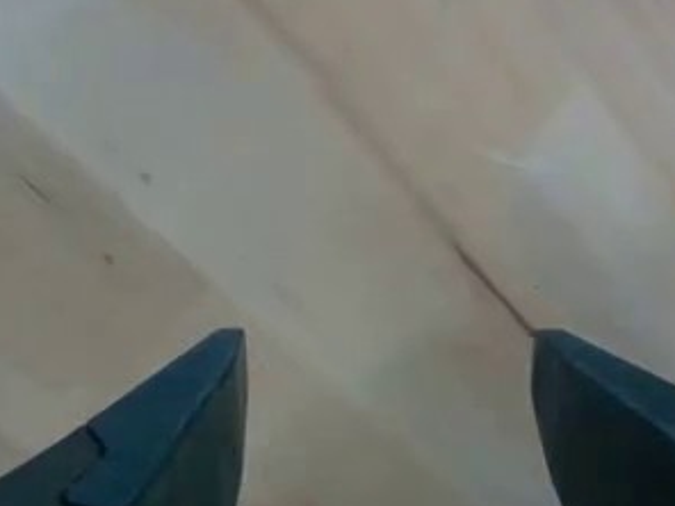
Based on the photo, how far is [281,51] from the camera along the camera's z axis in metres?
0.144

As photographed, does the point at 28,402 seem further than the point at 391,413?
No

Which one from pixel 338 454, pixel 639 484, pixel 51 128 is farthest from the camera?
pixel 338 454

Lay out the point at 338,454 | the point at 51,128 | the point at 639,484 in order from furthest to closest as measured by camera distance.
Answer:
1. the point at 338,454
2. the point at 51,128
3. the point at 639,484

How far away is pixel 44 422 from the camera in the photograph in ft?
0.444

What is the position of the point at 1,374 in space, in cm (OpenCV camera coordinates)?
(-6.0, 2.2, 13.2)

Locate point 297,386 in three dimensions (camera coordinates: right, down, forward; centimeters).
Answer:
(-0.8, 2.7, 15.3)

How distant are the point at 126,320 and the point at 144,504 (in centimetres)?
7.9

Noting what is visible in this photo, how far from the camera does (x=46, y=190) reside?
5.16 inches

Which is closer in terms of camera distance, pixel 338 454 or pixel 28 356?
pixel 28 356

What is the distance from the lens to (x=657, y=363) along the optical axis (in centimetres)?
18.9

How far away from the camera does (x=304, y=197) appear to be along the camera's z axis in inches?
5.87

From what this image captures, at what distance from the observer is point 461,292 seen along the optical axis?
0.541 ft

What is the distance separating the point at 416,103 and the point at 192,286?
0.059 meters

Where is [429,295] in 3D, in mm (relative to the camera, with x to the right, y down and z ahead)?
(20, 9, 162)

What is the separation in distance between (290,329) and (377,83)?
0.053 metres

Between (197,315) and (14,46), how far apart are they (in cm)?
5.8

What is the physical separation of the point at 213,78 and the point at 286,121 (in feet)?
0.054

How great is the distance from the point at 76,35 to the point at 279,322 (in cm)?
6.6

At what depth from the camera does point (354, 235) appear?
0.505 ft

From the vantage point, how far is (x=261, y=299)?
0.148m

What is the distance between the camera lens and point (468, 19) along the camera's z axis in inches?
6.24

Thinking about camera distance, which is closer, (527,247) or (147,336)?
(147,336)
